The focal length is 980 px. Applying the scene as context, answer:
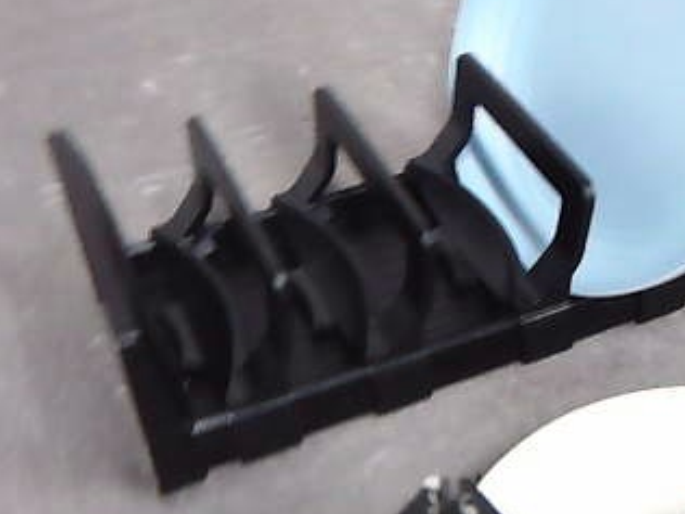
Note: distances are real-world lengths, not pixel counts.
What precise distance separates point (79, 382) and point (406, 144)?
0.672 feet

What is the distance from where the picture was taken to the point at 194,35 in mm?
591

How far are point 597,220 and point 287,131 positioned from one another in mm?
188

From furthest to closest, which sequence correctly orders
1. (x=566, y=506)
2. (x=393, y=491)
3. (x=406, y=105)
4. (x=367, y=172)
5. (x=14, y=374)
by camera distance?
(x=406, y=105) > (x=14, y=374) > (x=367, y=172) > (x=393, y=491) > (x=566, y=506)

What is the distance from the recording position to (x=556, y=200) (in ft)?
1.348

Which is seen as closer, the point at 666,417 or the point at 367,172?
the point at 666,417

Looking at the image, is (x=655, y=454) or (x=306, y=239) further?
(x=306, y=239)

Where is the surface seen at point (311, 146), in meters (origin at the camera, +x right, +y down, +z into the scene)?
(-0.015, -0.056, 0.507)

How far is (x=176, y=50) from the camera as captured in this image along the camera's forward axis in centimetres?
57.9

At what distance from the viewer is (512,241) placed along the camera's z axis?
16.06 inches

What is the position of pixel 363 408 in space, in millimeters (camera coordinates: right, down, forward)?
(8, 58, 371)

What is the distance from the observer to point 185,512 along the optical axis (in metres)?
0.347

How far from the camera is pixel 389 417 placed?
1.227ft

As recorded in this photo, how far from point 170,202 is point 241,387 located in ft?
0.484

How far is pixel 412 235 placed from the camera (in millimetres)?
361

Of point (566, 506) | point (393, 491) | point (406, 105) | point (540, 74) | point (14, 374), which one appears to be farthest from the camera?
point (406, 105)

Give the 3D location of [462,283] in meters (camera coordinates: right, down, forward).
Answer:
(0.049, 0.011, 0.400)

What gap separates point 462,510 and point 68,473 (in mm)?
274

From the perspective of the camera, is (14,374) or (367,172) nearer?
(367,172)

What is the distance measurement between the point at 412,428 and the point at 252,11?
33.1 centimetres

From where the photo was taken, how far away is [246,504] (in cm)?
34.8

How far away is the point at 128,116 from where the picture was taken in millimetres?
533

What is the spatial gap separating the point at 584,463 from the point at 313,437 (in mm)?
101
